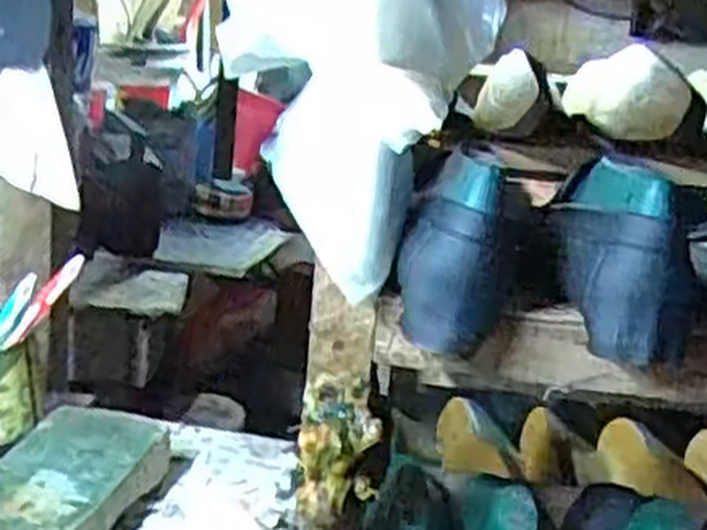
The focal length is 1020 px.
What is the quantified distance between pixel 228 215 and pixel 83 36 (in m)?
0.360

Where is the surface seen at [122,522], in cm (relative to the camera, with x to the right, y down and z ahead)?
(-15.1, 16.8, 67.5)

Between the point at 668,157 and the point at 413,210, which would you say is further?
the point at 668,157

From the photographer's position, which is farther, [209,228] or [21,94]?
[209,228]

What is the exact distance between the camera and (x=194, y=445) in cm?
77.2

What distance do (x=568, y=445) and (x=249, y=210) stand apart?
51.3 centimetres

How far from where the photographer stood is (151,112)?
134.3 cm

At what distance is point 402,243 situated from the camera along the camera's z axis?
653 mm

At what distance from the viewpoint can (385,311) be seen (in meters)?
0.645

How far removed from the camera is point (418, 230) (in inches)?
25.26

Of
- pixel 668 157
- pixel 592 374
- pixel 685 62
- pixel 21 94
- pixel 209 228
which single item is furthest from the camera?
pixel 685 62

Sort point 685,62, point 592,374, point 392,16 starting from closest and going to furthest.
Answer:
point 392,16 < point 592,374 < point 685,62

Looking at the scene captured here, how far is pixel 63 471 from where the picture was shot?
0.664 metres

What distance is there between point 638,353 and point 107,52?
3.664ft

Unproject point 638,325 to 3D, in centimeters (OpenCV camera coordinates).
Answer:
(16.5, 3.5, 59.0)

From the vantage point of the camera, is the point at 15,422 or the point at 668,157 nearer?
the point at 15,422

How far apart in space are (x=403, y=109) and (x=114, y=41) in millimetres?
1017

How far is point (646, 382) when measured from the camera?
63.2cm

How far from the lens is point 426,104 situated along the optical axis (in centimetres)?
58.9

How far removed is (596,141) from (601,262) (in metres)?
0.448

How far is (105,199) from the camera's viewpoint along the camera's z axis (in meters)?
1.146

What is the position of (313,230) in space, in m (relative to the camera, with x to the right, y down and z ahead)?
(-0.025, -0.022, 0.625)

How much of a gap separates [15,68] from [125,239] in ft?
1.288
